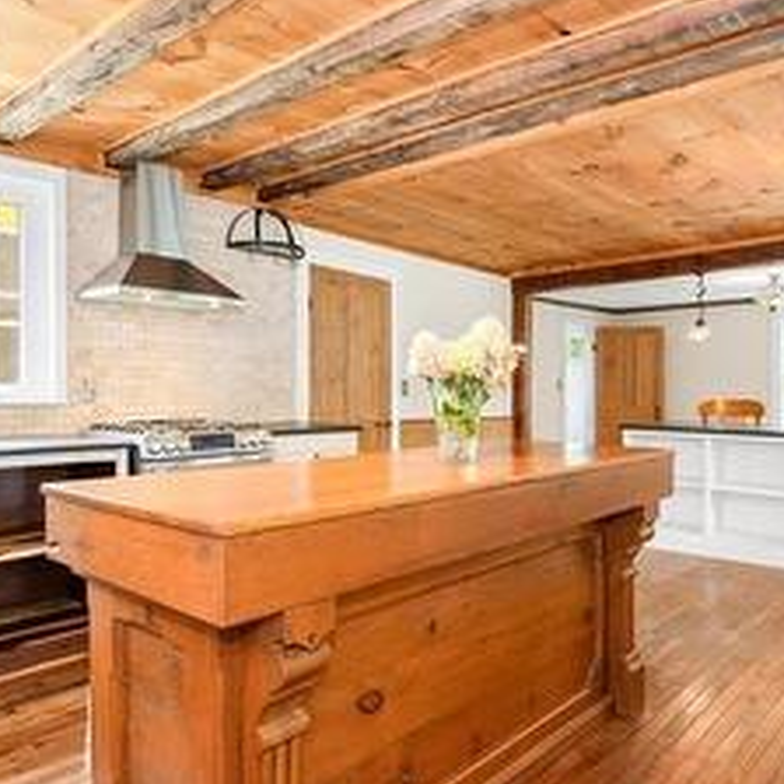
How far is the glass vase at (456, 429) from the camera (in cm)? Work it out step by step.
Edges: (461, 389), (458, 462)
Actual span ≈ 23.4 cm
Span in the image = √((461 − 458)² + (462 − 389)²) = 73 px
Focal length ≈ 750 px
Depth = focal length × actual span / span in the image = 750 × 23.4 / 73 = 240.4 cm
